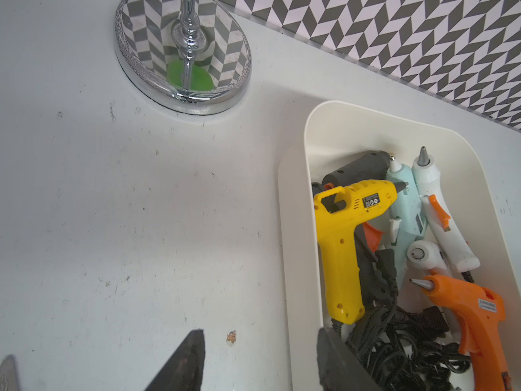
the orange glue gun at 476,304 offset left or right: 0.230 m to the right
the yellow gun at 363,200 lateral offset from jaws: 0.122 m to the right
